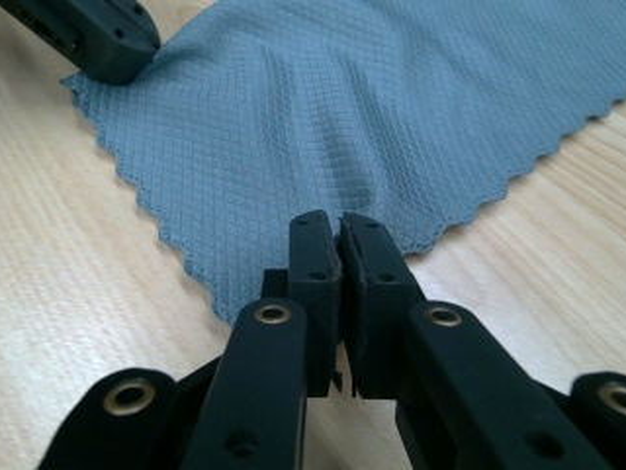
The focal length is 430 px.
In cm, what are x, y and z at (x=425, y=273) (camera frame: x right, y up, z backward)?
(3.0, -1.0, -11.6)

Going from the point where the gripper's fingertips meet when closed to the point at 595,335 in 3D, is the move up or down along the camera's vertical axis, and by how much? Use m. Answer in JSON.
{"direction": "down", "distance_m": 0.019}

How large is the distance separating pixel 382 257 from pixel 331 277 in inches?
0.46

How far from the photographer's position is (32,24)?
4.86 inches

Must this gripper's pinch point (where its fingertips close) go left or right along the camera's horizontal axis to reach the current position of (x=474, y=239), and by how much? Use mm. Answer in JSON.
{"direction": "right", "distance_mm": 40}

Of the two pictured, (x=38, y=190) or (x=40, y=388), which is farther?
(x=38, y=190)

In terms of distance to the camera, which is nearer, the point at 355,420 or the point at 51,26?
the point at 355,420

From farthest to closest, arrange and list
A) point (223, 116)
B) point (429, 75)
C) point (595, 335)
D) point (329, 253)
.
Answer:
point (429, 75) > point (223, 116) > point (595, 335) > point (329, 253)

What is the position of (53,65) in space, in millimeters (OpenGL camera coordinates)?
(-94, 61, -150)

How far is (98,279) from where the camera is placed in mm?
111

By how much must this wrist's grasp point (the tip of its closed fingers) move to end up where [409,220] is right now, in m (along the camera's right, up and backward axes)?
(0.021, 0.010, -0.002)

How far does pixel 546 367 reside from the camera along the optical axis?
10.5cm

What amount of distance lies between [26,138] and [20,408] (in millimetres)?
85

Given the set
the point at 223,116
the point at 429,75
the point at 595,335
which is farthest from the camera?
the point at 429,75

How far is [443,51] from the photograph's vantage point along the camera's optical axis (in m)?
0.16

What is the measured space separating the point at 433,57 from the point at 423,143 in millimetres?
41

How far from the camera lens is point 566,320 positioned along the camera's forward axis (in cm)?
11.1

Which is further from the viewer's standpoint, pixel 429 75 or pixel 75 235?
pixel 429 75

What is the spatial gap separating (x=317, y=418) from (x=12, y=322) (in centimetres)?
8.0

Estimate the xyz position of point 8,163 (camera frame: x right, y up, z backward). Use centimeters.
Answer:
(-9.5, 2.2, -12.8)

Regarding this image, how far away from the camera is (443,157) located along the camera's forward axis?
133 millimetres

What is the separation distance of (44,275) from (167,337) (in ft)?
0.13

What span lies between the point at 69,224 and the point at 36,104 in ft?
0.17

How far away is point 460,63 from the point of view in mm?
154

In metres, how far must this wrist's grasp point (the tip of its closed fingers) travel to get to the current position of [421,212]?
0.03

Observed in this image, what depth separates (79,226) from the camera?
119 millimetres

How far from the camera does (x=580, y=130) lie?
0.468 feet
